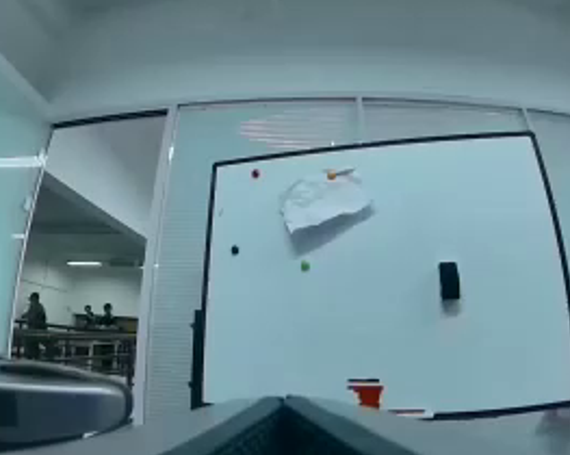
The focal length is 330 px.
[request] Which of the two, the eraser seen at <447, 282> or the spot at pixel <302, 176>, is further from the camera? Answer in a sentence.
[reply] For the eraser seen at <447, 282> versus the spot at pixel <302, 176>, the deeper object is the spot at pixel <302, 176>.
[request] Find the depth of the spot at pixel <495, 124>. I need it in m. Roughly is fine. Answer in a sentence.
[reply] The image puts the spot at pixel <495, 124> at a depth of 1.8 m.
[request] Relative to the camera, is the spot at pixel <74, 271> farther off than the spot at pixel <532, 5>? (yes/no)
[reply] no
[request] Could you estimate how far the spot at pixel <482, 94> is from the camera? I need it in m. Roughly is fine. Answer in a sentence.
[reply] The range from the camera to the spot at pixel <482, 94> is 2.0 m.
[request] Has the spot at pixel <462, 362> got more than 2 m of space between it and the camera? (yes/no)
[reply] no
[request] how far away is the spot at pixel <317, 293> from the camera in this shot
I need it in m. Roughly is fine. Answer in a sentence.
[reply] Seen from the camera, the spot at pixel <317, 293> lies at a depth of 1.0 m.
